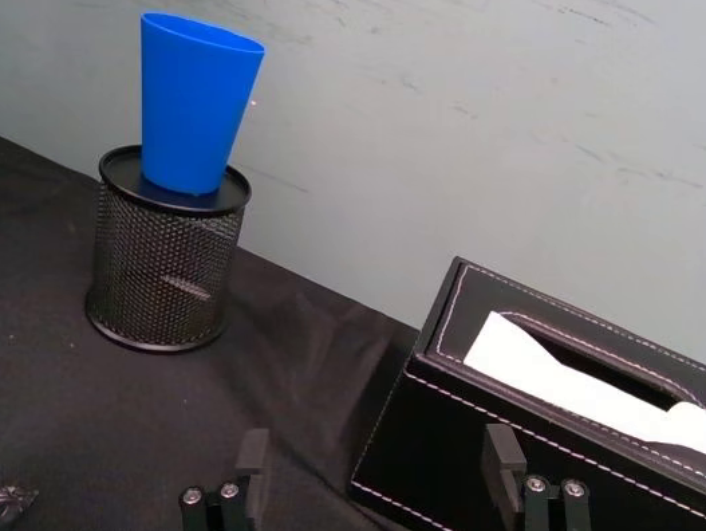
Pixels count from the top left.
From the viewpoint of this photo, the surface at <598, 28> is 22.5 inches away.
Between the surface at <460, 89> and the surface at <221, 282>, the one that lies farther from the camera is the surface at <460, 89>.
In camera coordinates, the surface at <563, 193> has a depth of 25.3 inches.
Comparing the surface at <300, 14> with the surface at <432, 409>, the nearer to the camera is the surface at <432, 409>.
